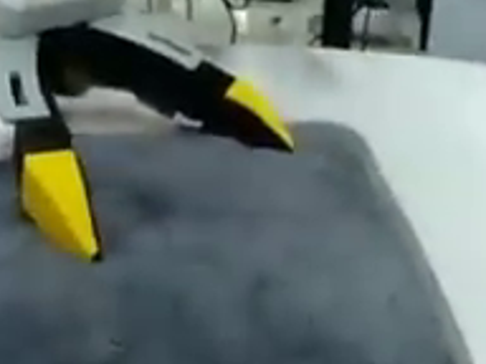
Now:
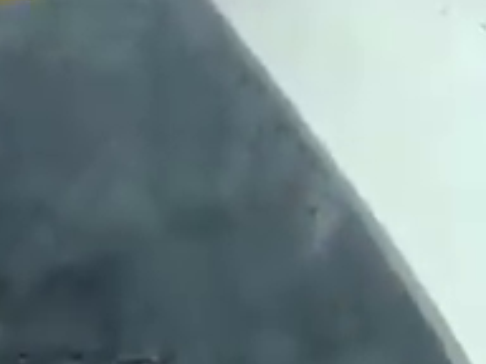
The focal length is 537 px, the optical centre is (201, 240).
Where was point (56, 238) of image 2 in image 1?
out of view
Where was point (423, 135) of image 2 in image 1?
out of view
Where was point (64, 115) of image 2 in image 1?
out of view
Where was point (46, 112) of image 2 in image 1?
out of view
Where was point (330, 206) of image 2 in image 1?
out of view
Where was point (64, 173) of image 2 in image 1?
out of view
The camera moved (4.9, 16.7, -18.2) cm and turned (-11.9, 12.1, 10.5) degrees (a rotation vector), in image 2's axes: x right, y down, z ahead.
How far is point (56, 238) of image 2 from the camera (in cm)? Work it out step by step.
In image 1: out of view, so can't triangulate
Estimated depth ≈ 18.2 cm
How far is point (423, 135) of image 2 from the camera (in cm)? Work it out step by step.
In image 1: out of view, so can't triangulate
Estimated depth ≈ 23.2 cm
